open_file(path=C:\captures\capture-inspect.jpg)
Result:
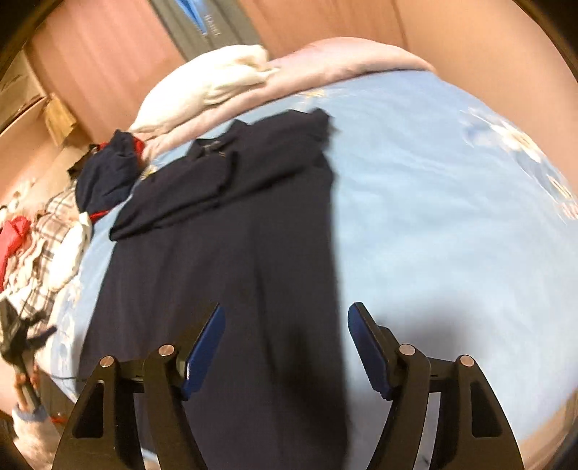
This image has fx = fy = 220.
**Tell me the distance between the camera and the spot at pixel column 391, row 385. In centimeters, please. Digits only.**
6.1

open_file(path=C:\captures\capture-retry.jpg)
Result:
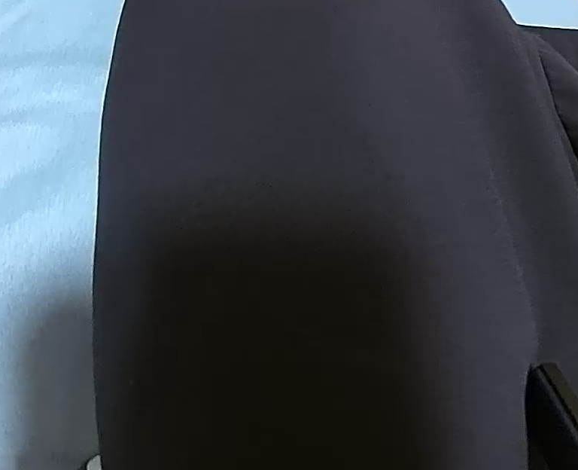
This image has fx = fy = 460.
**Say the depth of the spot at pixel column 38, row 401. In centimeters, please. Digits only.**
11.1

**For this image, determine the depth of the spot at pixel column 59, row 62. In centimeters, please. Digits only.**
16.2

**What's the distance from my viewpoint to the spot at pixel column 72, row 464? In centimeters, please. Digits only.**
10.7

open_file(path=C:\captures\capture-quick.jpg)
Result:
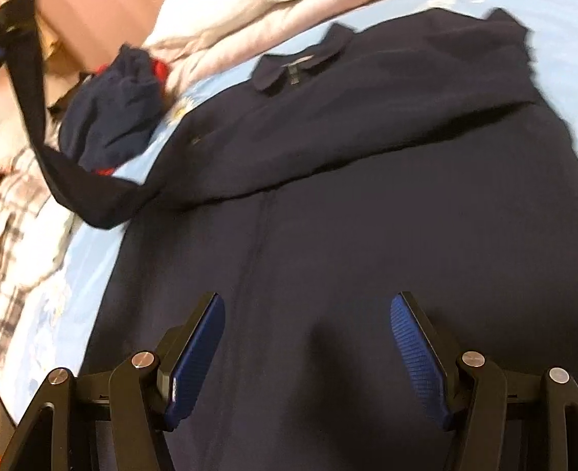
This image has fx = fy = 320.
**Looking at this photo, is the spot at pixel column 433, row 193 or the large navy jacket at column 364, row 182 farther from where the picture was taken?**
large navy jacket at column 364, row 182

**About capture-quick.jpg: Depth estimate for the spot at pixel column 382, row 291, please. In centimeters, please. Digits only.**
17.2

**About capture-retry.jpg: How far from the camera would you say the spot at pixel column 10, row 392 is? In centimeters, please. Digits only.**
10.9

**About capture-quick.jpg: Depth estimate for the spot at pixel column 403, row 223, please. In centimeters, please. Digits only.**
18.7

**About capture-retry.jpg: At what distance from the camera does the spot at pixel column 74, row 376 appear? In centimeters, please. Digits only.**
11.8

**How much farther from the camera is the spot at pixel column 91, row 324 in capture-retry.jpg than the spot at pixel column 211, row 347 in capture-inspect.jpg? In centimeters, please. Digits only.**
3.6

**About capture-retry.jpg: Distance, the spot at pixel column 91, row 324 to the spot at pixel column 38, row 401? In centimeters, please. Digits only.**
2.8

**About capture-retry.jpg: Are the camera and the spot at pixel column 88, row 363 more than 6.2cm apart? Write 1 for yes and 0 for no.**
1

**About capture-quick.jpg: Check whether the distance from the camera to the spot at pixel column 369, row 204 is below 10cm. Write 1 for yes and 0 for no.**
0

